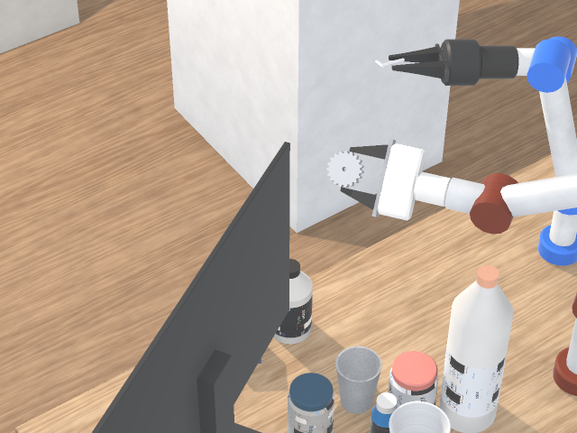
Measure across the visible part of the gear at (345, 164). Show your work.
Physical span ≈ 5.2 cm
Edges: (345, 152), (345, 187)
Span in pixels = 187 - 152 = 35 px
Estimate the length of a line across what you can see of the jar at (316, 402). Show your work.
Physical span ≈ 6.8 cm
Edges: (288, 402), (334, 402)
Span in pixels = 334 - 288 = 46 px
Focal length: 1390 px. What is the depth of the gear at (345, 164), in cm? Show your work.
Distance from the camera = focal length · physical span / span in pixels = 1390 · 5.2 / 35 = 206.5 cm
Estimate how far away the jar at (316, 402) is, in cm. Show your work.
Distance from the camera = focal length · physical span / span in pixels = 1390 · 6.8 / 46 = 205.5 cm
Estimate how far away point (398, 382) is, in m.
2.067
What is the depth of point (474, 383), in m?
2.035
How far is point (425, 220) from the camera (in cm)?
244.7
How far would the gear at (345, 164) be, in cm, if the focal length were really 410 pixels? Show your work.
Distance from the camera = focal length · physical span / span in pixels = 410 · 5.2 / 35 = 60.9 cm
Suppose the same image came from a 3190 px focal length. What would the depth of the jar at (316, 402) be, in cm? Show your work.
Distance from the camera = focal length · physical span / span in pixels = 3190 · 6.8 / 46 = 471.6 cm
